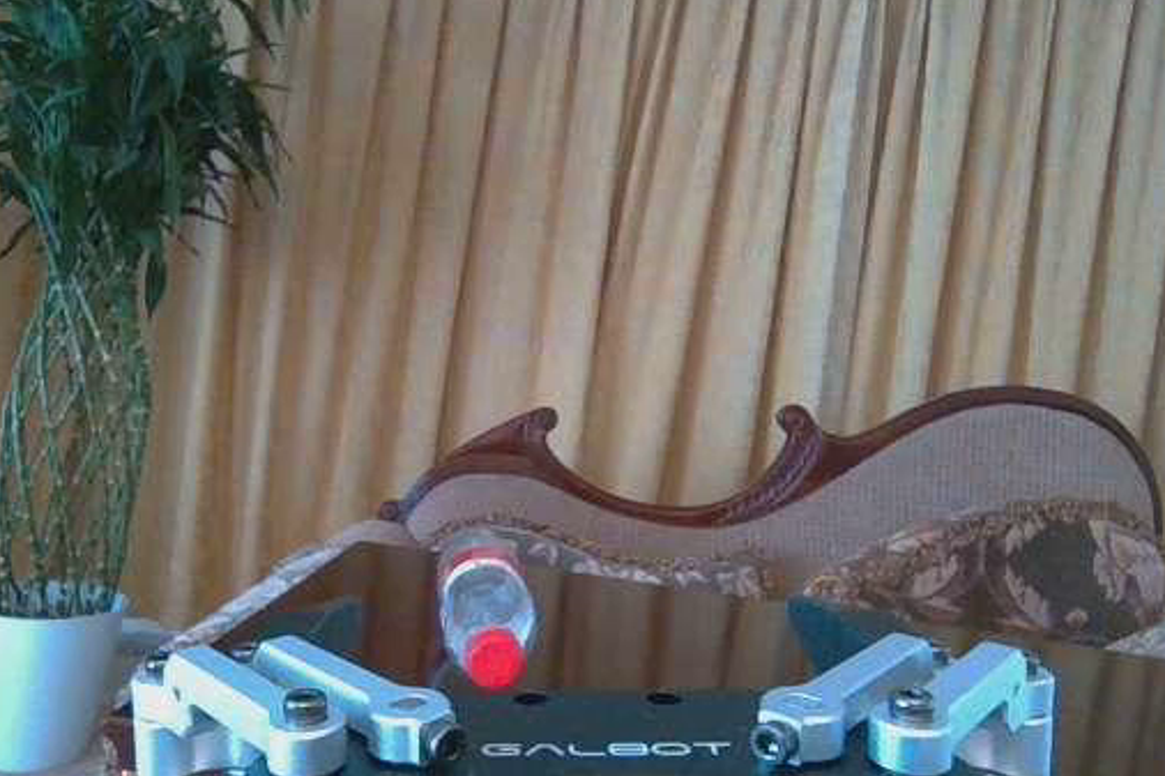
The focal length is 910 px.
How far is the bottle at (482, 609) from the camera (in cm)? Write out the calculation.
Actual size ≈ 6.3 cm
Edges: (440, 614), (534, 605)
Size in pixels = √((534 - 440)² + (614 - 605)²) = 94 px
Distance from the camera = focal length × actual size / size in pixels = 910 × 6.3 / 94 = 61.0 cm
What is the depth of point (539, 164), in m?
2.556
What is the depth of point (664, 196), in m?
2.547
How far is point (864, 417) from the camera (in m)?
2.508
